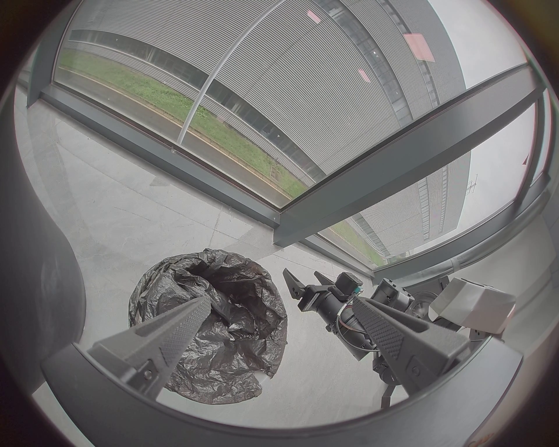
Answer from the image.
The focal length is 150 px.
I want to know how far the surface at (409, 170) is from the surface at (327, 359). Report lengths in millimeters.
around 864 millimeters
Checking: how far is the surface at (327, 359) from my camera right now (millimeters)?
around 569 millimeters
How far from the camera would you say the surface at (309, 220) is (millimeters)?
around 556 millimeters
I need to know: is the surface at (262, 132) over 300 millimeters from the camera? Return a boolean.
true
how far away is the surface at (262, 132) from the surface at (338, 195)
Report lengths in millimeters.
around 327 millimeters
